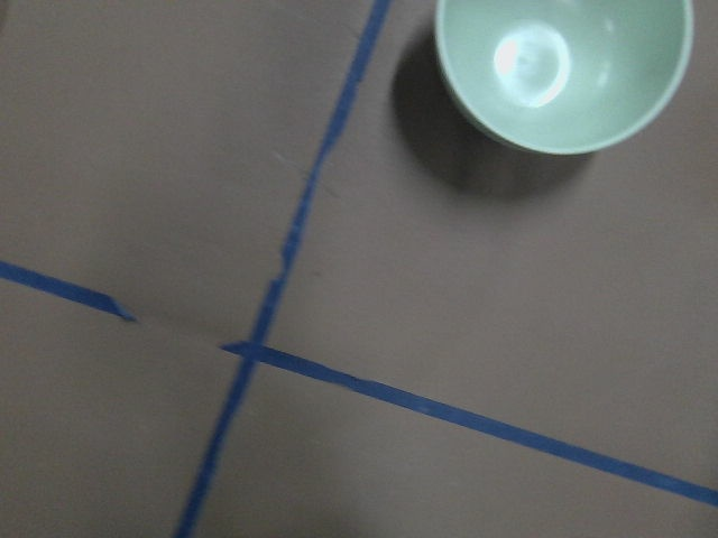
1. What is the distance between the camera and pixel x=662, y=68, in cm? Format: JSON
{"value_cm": 27.8}
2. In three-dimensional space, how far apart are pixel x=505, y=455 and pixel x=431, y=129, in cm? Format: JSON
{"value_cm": 20.8}
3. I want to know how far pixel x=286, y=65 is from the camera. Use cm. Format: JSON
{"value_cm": 31.2}
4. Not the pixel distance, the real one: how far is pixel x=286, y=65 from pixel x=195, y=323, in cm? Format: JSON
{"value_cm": 16.4}
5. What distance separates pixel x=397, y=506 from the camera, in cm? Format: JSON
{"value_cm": 32.0}
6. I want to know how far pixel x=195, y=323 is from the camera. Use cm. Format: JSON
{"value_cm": 31.2}
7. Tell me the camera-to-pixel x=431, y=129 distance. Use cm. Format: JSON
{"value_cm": 31.6}
